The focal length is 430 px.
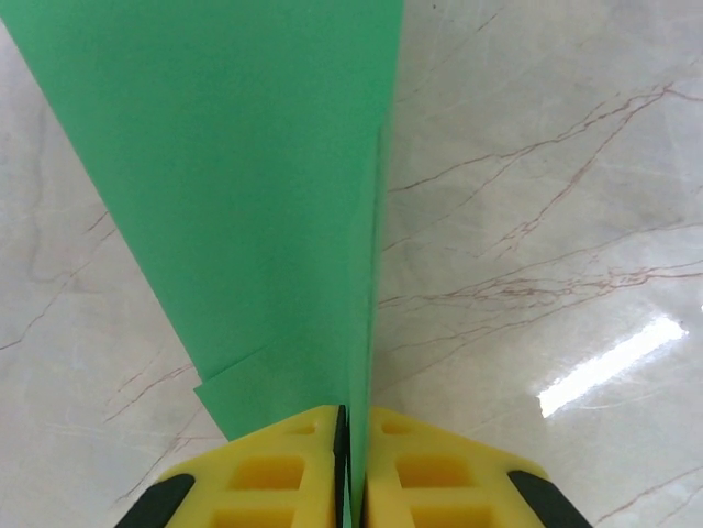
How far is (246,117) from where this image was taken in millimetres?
97

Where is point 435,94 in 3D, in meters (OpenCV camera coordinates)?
(0.019, -0.037, 0.093)

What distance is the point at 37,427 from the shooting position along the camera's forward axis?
114 mm

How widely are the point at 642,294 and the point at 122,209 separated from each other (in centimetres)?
11.9

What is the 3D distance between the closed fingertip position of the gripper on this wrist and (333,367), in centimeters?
1.4

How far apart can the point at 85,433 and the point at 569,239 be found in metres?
0.127

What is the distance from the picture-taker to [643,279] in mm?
89

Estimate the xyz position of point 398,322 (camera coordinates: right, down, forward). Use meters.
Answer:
(0.012, 0.013, 0.097)

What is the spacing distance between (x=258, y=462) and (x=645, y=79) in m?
0.104

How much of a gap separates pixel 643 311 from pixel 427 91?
6.5 cm

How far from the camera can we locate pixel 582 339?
0.091 metres

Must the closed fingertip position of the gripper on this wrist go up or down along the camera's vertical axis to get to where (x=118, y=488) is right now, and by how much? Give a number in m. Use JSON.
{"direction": "down", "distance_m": 0.023}

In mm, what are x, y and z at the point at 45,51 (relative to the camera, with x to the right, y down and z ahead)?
(-73, -52, 104)

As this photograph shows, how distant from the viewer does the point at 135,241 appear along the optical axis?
0.106 metres

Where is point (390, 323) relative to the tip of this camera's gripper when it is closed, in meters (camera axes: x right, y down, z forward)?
(0.009, -0.022, 0.005)

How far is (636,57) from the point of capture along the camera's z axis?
0.086m

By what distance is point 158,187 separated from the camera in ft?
0.337

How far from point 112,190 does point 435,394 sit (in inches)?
3.59

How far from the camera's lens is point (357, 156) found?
0.095 metres

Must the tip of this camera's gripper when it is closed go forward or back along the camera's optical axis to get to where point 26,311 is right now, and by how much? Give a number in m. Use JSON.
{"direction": "forward", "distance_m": 0.019}

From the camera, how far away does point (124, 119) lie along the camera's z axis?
102 millimetres

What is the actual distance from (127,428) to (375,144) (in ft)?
0.307
